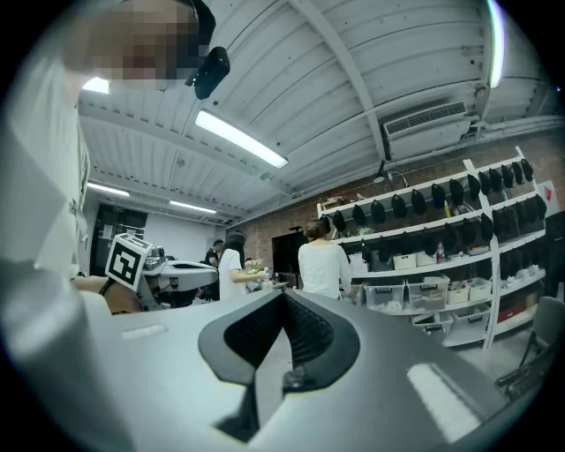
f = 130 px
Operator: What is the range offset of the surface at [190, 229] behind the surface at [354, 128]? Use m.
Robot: About 3.11 m further away.
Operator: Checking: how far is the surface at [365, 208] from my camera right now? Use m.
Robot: Close to 1.56 m.
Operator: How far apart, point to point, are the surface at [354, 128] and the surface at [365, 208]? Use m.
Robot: roughly 1.15 m
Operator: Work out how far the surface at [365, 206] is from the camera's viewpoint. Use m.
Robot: That's 1.49 m.
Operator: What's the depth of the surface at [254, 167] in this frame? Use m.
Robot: Its depth is about 2.44 m.
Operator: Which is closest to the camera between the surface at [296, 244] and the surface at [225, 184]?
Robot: The surface at [296, 244] is nearer the lens.
